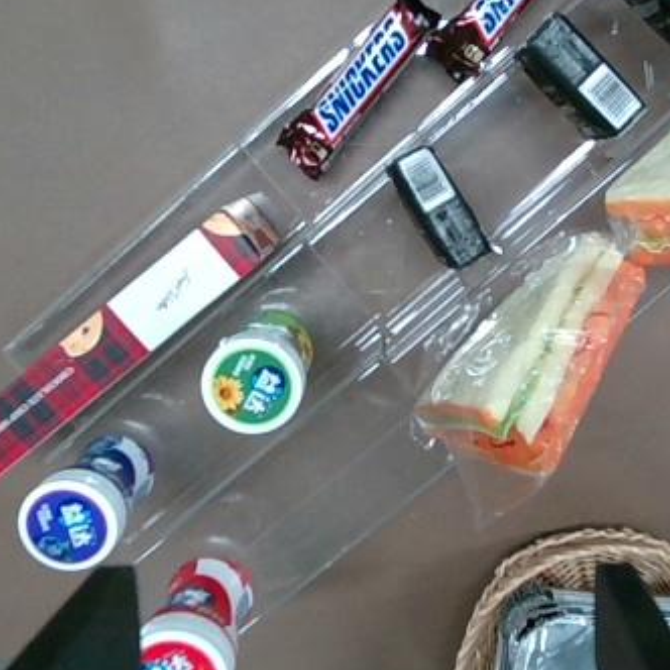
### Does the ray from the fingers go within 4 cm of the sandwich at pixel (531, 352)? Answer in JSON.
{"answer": false}

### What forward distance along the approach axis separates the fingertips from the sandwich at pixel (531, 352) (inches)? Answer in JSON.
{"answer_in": 8.5}

